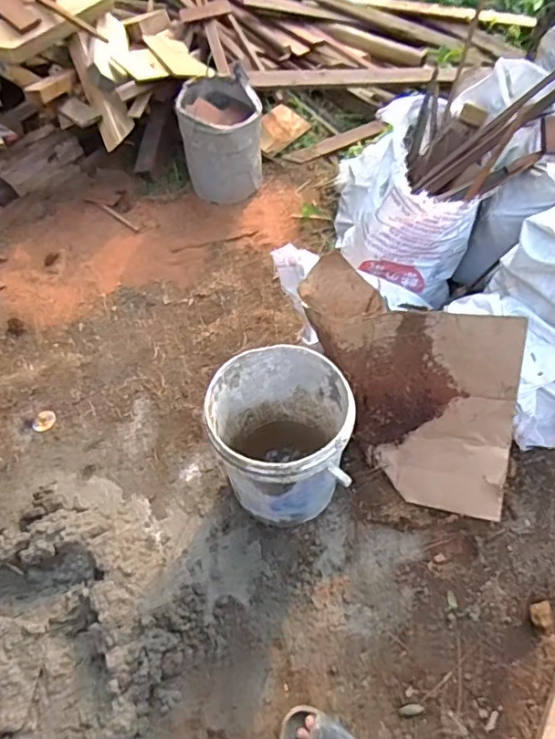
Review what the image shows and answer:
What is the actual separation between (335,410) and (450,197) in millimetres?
550

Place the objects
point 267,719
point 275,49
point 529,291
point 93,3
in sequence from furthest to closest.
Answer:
point 275,49 → point 93,3 → point 529,291 → point 267,719

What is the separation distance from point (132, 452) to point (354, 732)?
2.570 ft

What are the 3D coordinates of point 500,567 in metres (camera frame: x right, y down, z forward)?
(0.490, 0.434, 1.175)

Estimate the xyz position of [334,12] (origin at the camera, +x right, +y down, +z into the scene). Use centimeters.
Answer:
(20.3, -127.2, 190.6)

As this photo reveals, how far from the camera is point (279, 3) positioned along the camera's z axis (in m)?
1.904

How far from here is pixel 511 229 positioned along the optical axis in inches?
49.75

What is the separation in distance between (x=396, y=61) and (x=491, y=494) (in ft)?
5.039

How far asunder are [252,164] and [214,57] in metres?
0.386

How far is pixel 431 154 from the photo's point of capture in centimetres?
135.2

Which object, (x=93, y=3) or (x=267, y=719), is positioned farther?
(x=93, y=3)

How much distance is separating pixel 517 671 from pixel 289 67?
6.243ft

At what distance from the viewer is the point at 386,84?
1877 mm

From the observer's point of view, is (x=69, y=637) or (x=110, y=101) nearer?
(x=69, y=637)

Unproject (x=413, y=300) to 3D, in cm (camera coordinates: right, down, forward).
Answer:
(34.6, -17.6, 136.6)

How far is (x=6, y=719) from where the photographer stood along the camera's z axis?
1046 mm

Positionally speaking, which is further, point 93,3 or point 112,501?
point 93,3

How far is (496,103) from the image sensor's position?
1.268 metres

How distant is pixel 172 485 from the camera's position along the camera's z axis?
52.03 inches

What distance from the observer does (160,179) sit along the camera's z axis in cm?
181.8

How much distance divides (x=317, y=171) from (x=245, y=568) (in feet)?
4.259

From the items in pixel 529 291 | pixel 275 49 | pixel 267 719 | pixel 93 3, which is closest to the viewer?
pixel 267 719

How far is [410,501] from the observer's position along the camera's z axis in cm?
126.6
